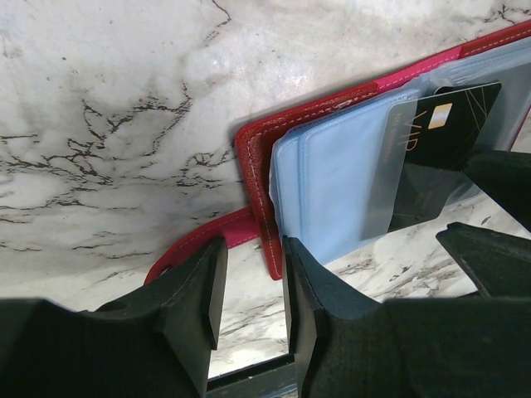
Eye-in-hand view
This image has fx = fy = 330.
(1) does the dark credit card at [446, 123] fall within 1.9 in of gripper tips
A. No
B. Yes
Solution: A
